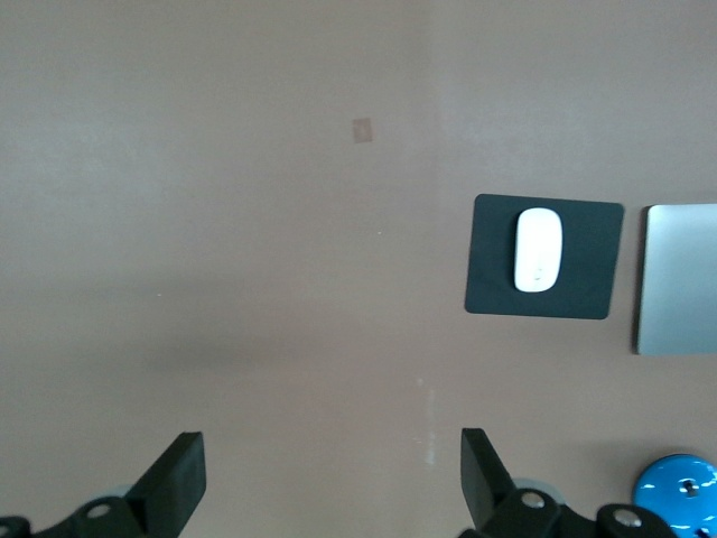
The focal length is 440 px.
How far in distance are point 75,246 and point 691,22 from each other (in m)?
0.84

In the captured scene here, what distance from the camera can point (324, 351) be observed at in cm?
60.5

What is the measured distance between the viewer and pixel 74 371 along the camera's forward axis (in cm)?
59.7

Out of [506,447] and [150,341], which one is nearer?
[150,341]

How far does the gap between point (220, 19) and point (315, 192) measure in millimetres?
237

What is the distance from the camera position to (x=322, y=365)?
1.994 ft

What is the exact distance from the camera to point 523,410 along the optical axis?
63.1 centimetres

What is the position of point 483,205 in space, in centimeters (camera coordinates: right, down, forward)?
(16.2, -9.1, 57.9)

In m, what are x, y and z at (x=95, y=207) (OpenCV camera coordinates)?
(-0.346, -0.086, 0.561)

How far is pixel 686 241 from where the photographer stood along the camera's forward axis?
23.39 inches

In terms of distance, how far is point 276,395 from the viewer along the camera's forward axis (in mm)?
613

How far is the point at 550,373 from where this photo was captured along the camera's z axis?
0.62 metres

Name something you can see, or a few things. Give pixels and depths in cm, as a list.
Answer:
- mouse (537,248): 57.8 cm

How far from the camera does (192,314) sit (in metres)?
0.59

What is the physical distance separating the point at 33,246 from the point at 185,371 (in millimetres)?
257

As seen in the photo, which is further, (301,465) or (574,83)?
(301,465)

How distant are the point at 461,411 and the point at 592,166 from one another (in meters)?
0.38
